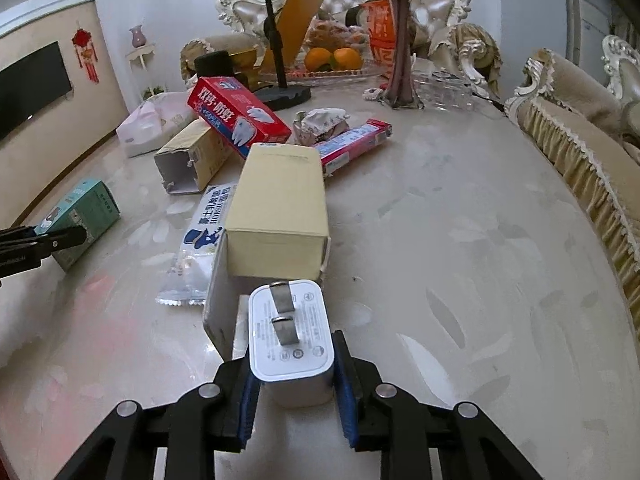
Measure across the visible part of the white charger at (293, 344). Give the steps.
Real size ≈ 2.8 cm
Edge pixels: (249, 349), (331, 340)
Size in the image = sqrt((331 - 249)^2 + (349 - 340)^2) = 82 px
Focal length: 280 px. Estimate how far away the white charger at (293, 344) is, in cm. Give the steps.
Depth = focal length * real size / size in the image = 280 * 2.8 / 82 = 9.6 cm
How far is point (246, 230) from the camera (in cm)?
11.1
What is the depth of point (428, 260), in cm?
15.7
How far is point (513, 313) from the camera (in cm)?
12.3
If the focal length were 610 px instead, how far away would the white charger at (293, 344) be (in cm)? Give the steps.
Depth = focal length * real size / size in the image = 610 * 2.8 / 82 = 20.8 cm
